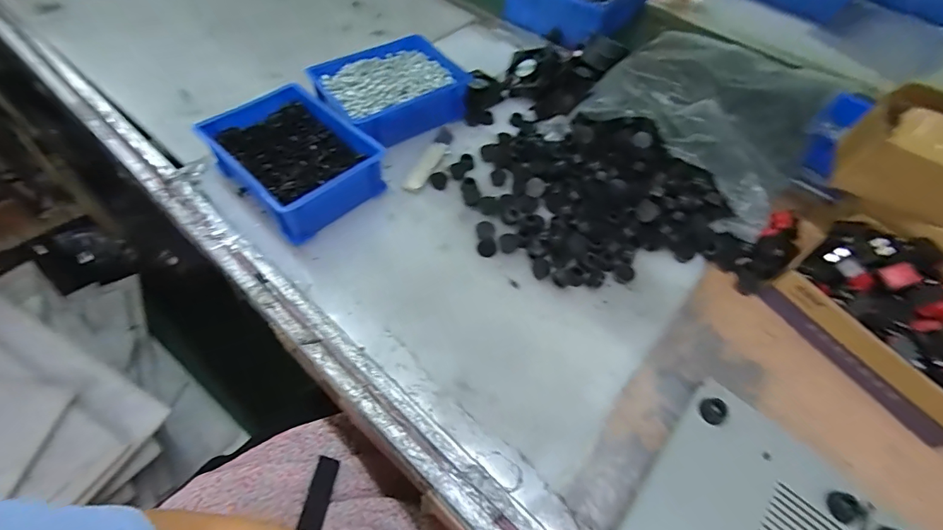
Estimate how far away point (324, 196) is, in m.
0.510
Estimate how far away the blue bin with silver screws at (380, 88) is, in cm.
64.4
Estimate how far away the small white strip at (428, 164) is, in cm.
59.8
